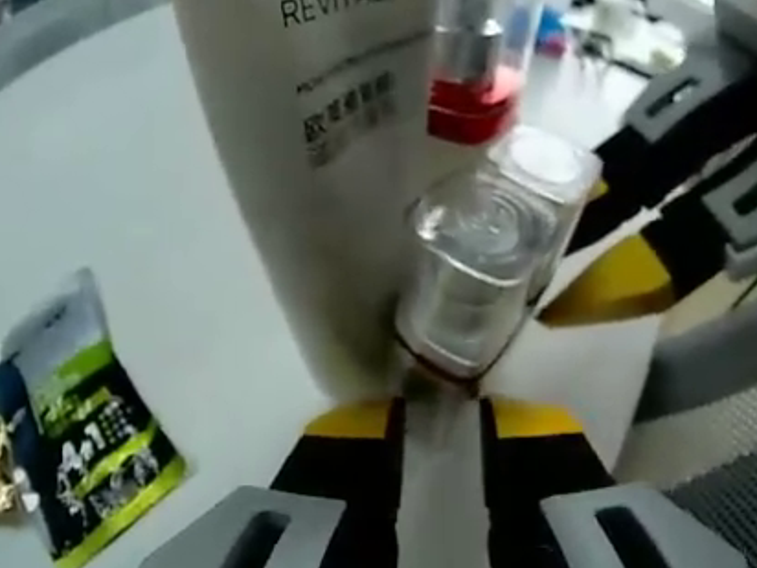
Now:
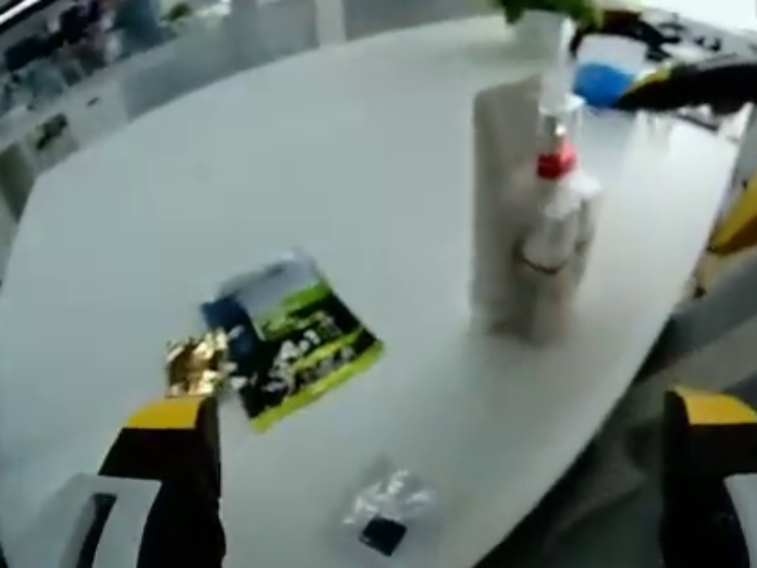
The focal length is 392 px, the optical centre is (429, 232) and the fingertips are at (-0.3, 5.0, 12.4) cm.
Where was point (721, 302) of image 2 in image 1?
[744, 342]
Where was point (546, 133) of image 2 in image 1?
[461, 27]
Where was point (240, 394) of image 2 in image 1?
[43, 517]
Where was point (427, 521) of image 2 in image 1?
out of view
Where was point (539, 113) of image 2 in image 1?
out of view
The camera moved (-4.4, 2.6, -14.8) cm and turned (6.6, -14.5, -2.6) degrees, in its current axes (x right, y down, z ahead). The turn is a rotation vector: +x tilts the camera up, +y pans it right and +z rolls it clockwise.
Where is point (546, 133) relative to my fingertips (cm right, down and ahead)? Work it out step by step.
Match in image 1: (461, 27)
Lens distortion: noticeable, but triangulation still works here
With the camera's turn undone = (461, 27) rotated by (-6.6, 14.5, 2.6) degrees = (569, 76)
Disparity in y = 76 − 133 = -57 px
Pixels from centre = 76 − 232 = -156 px
Depth = (focal length × move down − pixels from centre × move ahead) ÷ disparity = (392 × 2.6 − (-156) × (-14.8)) ÷ (-57) = (1019.2 − 2308.8) ÷ (-57) = -1289.6 ÷ (-57) = 22.6 cm
Right of the camera ≈ 7.1 cm
Down from the camera ≈ -6.0 cm
Offset = (right, down, depth) − fingertips = (7.1, -6.0, 22.6) − (-0.3, 5.0, 12.4) = (7.4, -11.0, 10.2) cm
Between the fingers? no
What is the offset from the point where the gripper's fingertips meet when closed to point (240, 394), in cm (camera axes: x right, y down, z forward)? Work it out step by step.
Match in image 1: (43, 517)
Lens distortion: too large to triangulate
Depth by eye ≈ 25.2 cm
Right of the camera ≈ -14.2 cm
Down from the camera ≈ 12.2 cm
Offset = (right, down, depth) − fingertips = (-14.2, 12.2, 25.2) − (-0.3, 5.0, 12.4) = (-13.9, 7.2, 12.8) cm
Between the fingers? no
